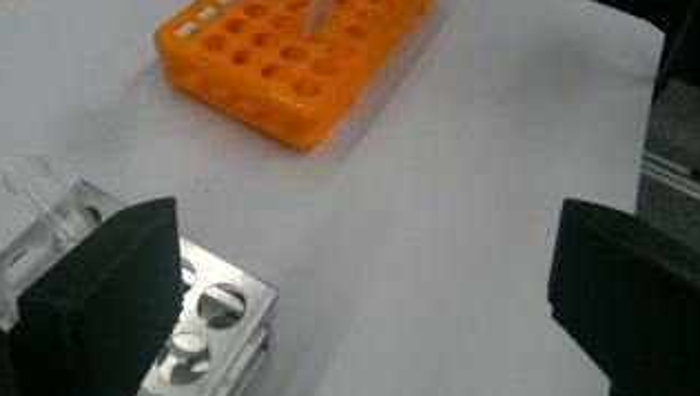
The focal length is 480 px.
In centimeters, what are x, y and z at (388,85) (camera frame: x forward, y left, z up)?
(37.5, -3.0, 8.8)

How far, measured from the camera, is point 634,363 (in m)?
0.08

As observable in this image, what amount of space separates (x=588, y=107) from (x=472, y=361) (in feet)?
0.81

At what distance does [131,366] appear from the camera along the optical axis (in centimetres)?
7.6

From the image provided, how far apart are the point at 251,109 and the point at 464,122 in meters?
0.16

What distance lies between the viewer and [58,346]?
0.06 m

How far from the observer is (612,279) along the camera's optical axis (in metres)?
0.08

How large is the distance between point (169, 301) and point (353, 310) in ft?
0.61

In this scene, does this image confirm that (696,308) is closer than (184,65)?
Yes

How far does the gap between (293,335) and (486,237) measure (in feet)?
0.45

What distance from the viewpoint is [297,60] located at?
317 millimetres

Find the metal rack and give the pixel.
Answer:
(218, 310)

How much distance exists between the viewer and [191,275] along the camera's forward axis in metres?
0.19

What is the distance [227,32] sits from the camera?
30.7 centimetres

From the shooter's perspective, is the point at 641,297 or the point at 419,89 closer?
the point at 641,297

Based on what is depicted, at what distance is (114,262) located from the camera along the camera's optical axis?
0.233ft

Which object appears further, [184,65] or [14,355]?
[184,65]

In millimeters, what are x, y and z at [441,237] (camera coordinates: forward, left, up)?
(305, -57, -25)
